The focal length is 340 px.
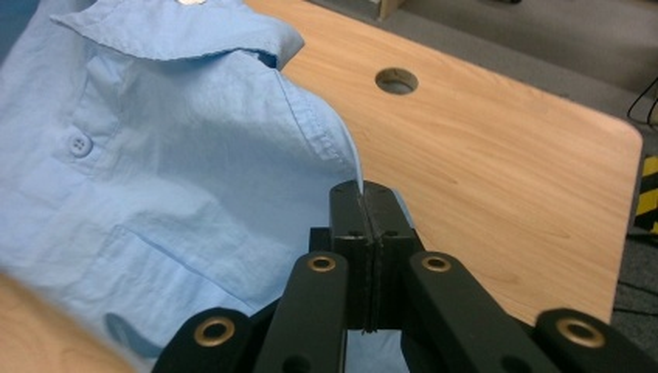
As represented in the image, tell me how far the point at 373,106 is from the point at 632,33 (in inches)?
73.34

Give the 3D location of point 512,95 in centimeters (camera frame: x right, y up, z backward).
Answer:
(20.8, 10.3, -37.5)

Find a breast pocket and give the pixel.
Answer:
[146,272]

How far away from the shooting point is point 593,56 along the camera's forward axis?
1.415m

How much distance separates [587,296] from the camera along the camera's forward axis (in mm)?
246

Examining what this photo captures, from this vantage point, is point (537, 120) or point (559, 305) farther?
point (537, 120)

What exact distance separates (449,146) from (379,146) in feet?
0.226

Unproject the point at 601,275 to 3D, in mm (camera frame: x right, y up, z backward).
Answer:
(209, -68, -255)

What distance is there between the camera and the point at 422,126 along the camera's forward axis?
345 millimetres

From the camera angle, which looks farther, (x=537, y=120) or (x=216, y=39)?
(x=537, y=120)

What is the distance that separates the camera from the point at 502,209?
289mm

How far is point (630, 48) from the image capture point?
1447 millimetres

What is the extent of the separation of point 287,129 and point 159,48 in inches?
3.56

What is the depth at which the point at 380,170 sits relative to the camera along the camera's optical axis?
0.311m

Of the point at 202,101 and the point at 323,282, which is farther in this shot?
the point at 202,101

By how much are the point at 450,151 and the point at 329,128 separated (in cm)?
21.3

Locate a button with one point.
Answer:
(76,143)

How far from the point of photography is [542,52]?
4.695ft

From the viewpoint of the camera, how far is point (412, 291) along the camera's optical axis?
0.226 feet
